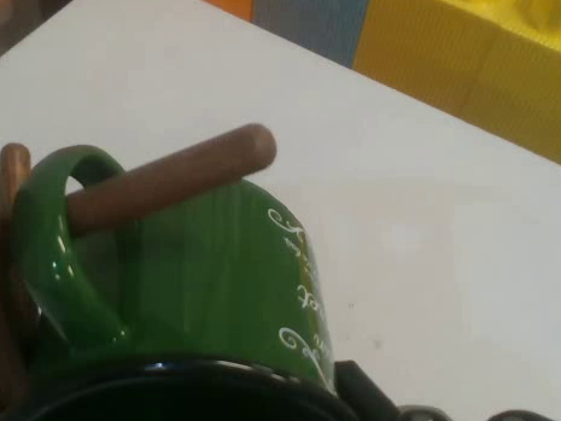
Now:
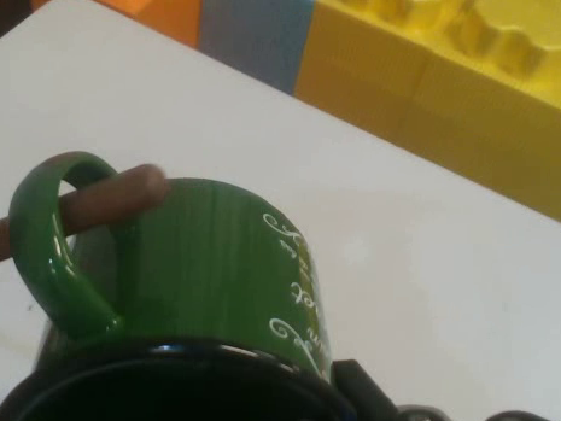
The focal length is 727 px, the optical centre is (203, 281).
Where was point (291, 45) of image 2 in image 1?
[349, 20]
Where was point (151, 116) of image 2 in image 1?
[209, 93]
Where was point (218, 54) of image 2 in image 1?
[273, 32]
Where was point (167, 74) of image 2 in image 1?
[225, 49]
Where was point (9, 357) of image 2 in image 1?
hidden
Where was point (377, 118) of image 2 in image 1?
[439, 97]
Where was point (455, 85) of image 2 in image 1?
[524, 60]
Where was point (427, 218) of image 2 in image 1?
[502, 200]
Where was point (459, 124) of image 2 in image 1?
[527, 103]
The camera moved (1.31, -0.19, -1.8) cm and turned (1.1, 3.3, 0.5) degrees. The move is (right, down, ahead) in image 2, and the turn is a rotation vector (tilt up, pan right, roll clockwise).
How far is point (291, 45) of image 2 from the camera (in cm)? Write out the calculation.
Same point in image 1: (349, 20)
Lens distortion: small
With the camera's turn undone = (349, 20) rotated by (-1.1, -3.3, -0.5) degrees = (303, 37)
Parallax in x = 303 - 291 = 12 px
Pixels from centre = 303 - 203 = 100 px
Depth = (focal length · move right - pixels from centre · move ahead) / parallax = (727 · 1.31 - 100 · (-1.8)) / 12 = (952.37 - (-180)) / 12 = 1132.37 / 12 = 94.4 cm
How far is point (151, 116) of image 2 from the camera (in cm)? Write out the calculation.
Same point in image 1: (209, 93)
Lens distortion: small
With the camera's turn undone = (209, 93) rotated by (-1.1, -3.3, -0.5) degrees = (166, 108)
Parallax in x = 166 - 151 = 15 px
Pixels from centre = 166 - 203 = -37 px
Depth = (focal length · move right - pixels from centre · move ahead) / parallax = (727 · 1.31 - (-37) · (-1.8)) / 15 = (952.37 - 66.6) / 15 = 885.77 / 15 = 59.1 cm
